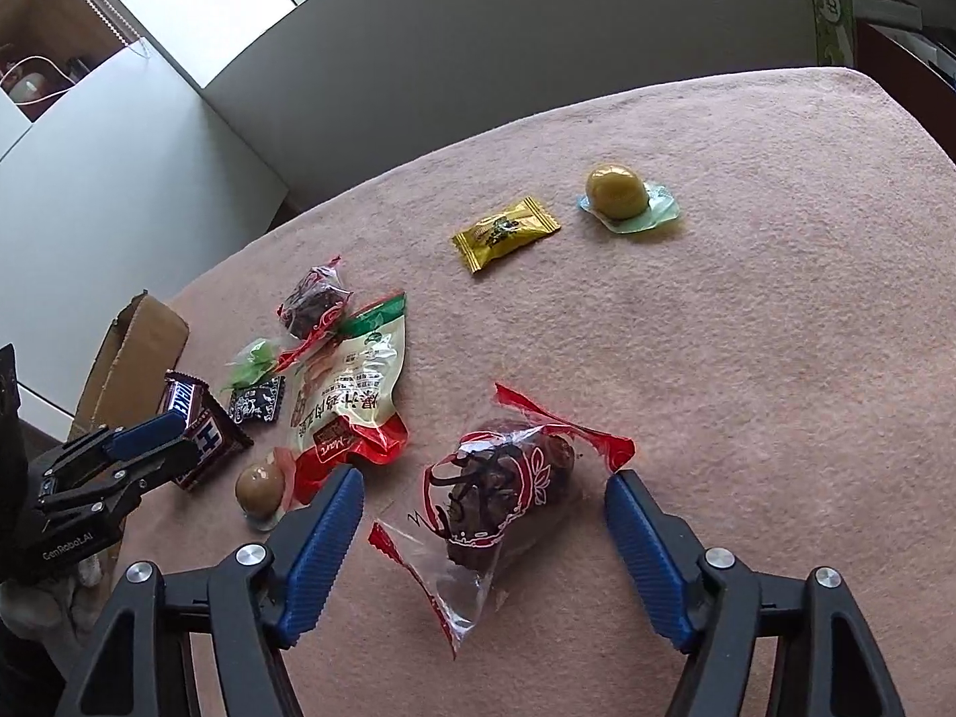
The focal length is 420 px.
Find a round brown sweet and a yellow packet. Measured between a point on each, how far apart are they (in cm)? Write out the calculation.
Round brown sweet: pixel (258, 488), depth: about 16.9 cm
Yellow packet: pixel (501, 233), depth: about 18.6 cm
Difference across the image: about 16.5 cm
Depth difference = 18.6 - 16.9 = 1.7 cm
Straight-line distance = sqrt(difference across the image^2 + depth difference^2) = sqrt(16.5^2 + 1.7^2) = 16.6 cm
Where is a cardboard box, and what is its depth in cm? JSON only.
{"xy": [146, 336], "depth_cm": 29.6}
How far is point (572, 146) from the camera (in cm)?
21.0
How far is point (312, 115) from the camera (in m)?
0.628
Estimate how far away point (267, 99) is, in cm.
58.7
